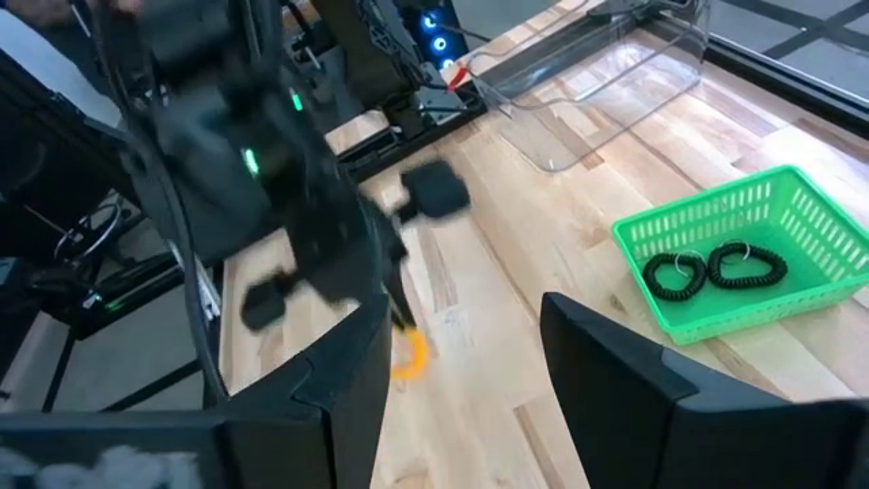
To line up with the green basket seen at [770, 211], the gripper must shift right.
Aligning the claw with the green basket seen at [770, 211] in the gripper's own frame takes 0.29 metres right and 0.05 metres down.
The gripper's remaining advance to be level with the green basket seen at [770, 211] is 0.28 metres.
